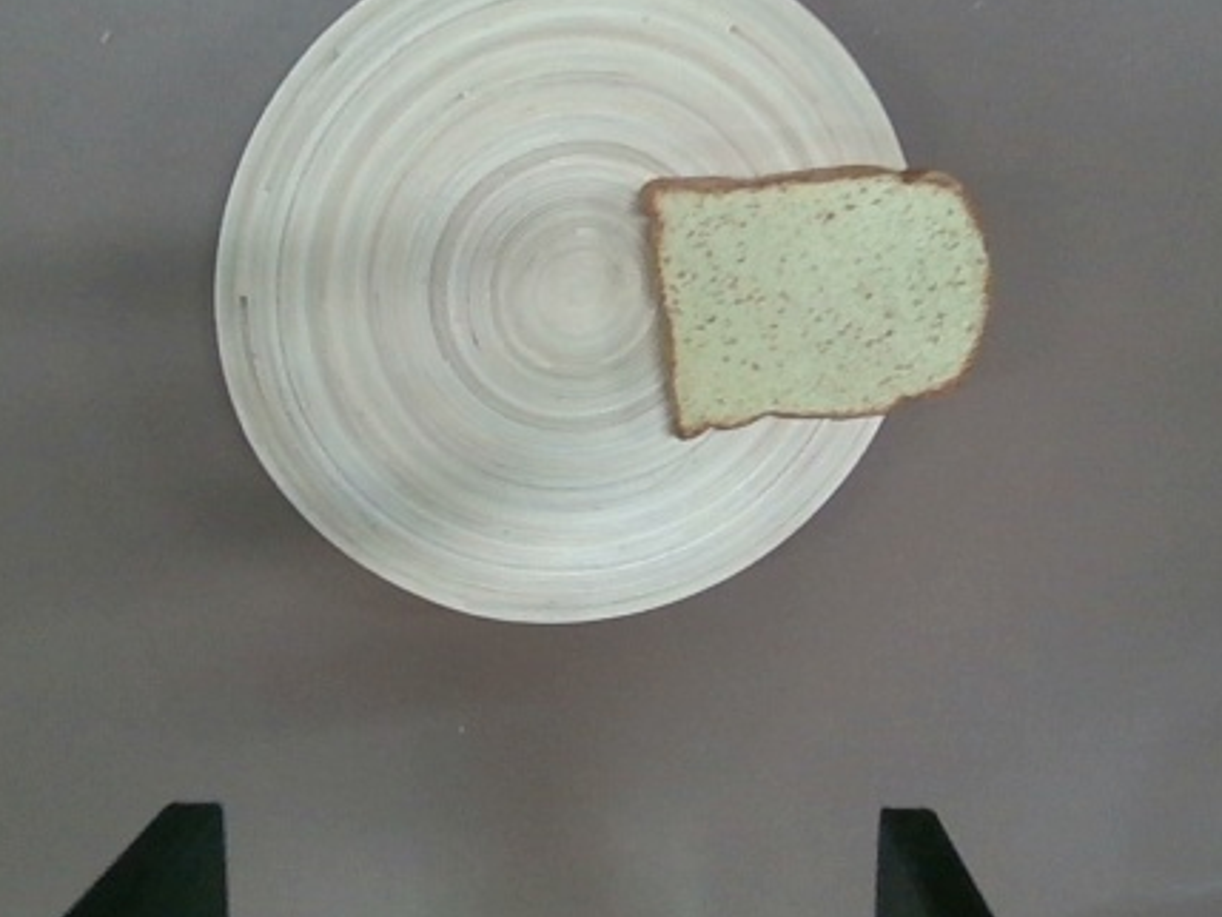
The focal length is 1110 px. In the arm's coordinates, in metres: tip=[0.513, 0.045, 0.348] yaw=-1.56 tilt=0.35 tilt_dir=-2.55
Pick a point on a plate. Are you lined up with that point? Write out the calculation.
Plate: pixel (437, 311)
Where the gripper would land: (444, 270)
Gap right in the image ≈ -0.005 m
Gap up in the image ≈ -0.018 m
Image right, in the arm's axes = (cos(yaw), sin(yaw)) = (cos(-1.56), sin(-1.56)) = (0.011, -1.000)
Image up, in the arm's axes = (-sin(yaw), cos(yaw)) = (1.000, 0.011)
Move = gap right × image right + gap up × image up = -0.005 × (0.011, -1.000) + (-0.018) × (1.000, 0.011) = (-0.018, 0.005) m
Target = tip + move = (0.513, 0.045) + (-0.018, 0.005) = (0.495, 0.050) m
Distance to move = √((-0.018)² + 0.005²) = 0.019 m
Lined up (within 0.02 m)? 0.019 < 0.02, so yes
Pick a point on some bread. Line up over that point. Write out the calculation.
Bread: pixel (818, 291)
Where the gripper would land: (444, 270)
Gap right in the image ≈ 0.157 m
Gap up in the image ≈ -0.012 m
Image right, in the arm's axes = (cos(yaw), sin(yaw)) = (cos(-1.56), sin(-1.56)) = (0.011, -1.000)
Image up, in the arm's axes = (-sin(yaw), cos(yaw)) = (1.000, 0.011)
Move = gap right × image right + gap up × image up = 0.157 × (0.011, -1.000) + (-0.012) × (1.000, 0.011) = (-0.010, -0.157) m
Target = tip + move = (0.513, 0.045) + (-0.010, -0.157) = (0.503, -0.112) m
Distance to move = √((-0.010)² + (-0.157)²) = 0.157 m
Already lined up (within 0.02 m)? 0.157 ≥ 0.02, so no
